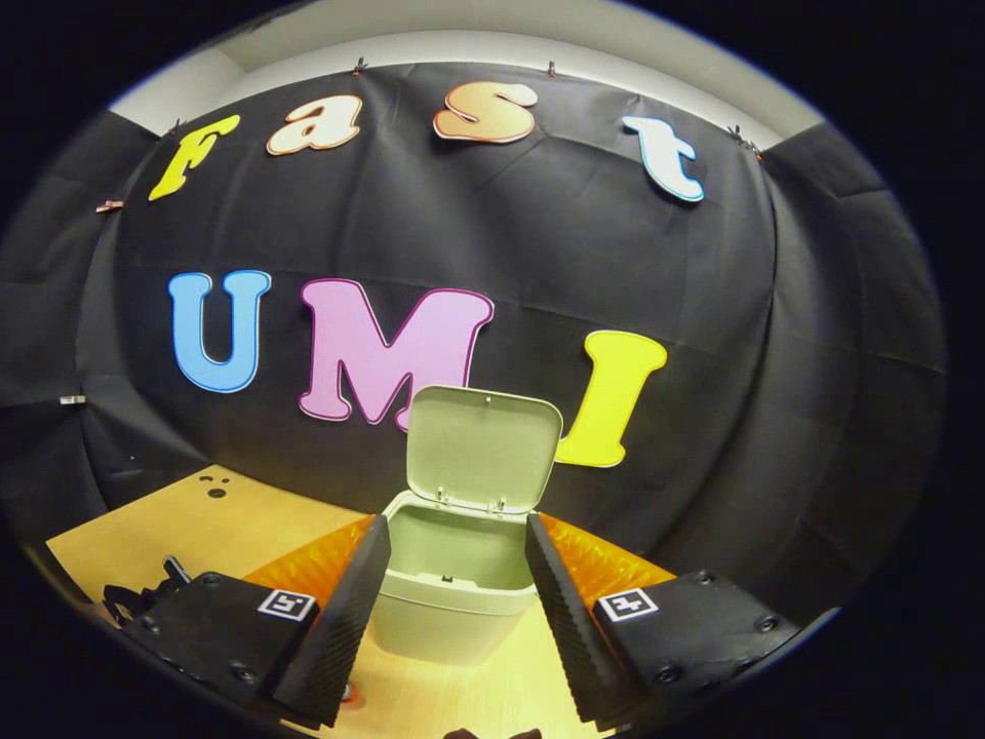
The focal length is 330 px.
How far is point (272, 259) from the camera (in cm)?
52.2
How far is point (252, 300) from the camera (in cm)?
53.6
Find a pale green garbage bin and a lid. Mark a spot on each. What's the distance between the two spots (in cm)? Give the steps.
Pale green garbage bin: at (455, 598), depth ≈ 25.5 cm
Lid: at (482, 434), depth ≈ 40.3 cm
Gap in the image plane ≈ 16.9 cm
Depth gap = 40.3 − 25.5 = 14.8 cm
Straight-line distance = √(gap in the image plane² + depth gap²) = √(16.9² + 14.8²) = 22.5 cm
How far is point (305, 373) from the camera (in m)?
0.583
